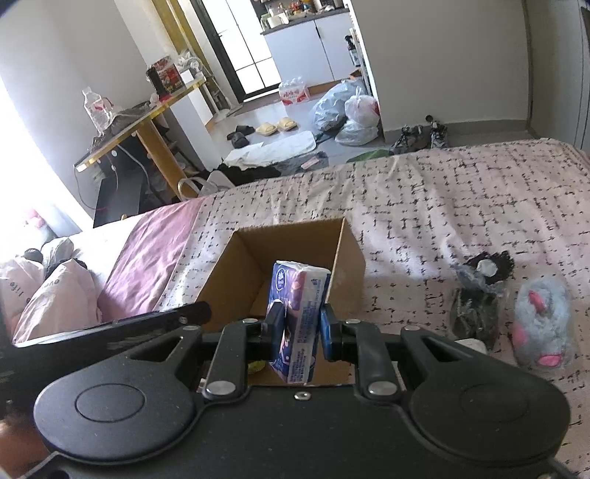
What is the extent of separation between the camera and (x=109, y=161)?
1.118m

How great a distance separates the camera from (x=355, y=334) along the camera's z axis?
0.295 feet

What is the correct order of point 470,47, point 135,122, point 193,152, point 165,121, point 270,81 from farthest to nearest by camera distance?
point 270,81 > point 193,152 > point 165,121 > point 470,47 > point 135,122

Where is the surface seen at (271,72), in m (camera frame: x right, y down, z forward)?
(-0.342, -1.879, 2.611)

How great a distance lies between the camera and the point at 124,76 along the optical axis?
109.4cm

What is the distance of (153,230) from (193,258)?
0.212 metres

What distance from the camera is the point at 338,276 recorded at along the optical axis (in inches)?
9.34

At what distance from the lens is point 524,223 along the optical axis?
0.992ft

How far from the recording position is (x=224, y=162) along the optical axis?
5.953 feet

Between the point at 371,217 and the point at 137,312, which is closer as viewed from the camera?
the point at 371,217

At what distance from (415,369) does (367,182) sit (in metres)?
0.440

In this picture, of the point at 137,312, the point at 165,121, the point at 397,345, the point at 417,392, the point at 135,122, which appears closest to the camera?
the point at 417,392

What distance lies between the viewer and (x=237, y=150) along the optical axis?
6.180 feet

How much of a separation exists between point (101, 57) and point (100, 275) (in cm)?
131.1

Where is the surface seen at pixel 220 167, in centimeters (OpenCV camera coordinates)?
(-54.2, -49.7, 171.5)

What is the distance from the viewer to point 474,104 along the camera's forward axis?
3.616ft

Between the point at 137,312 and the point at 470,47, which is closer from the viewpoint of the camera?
the point at 137,312

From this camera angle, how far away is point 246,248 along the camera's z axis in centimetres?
36.2

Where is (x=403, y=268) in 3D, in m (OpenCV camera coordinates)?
(0.130, 0.034, 0.336)

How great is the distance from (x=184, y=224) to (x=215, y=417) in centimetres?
60.5

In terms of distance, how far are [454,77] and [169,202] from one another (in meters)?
1.605

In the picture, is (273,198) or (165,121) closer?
(273,198)

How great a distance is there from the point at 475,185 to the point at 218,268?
0.411 m
